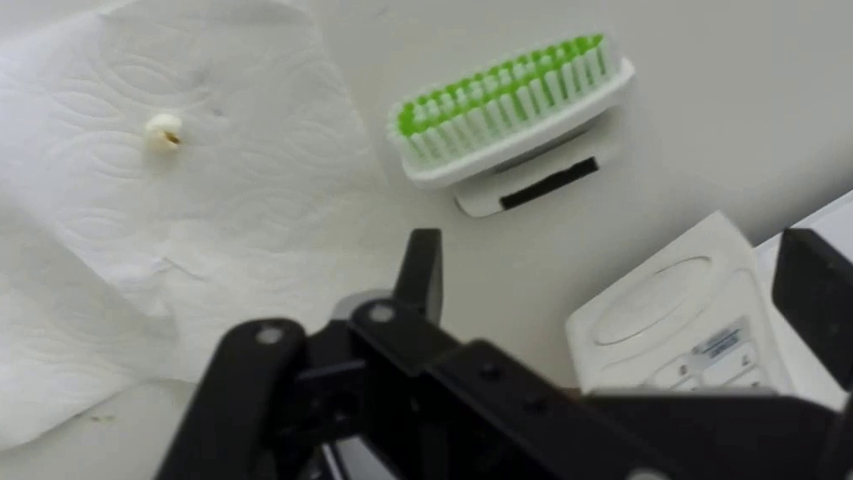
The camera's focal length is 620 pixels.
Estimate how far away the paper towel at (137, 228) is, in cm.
30.3
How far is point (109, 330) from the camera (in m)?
0.312
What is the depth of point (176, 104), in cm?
26.9
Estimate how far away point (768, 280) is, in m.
0.255
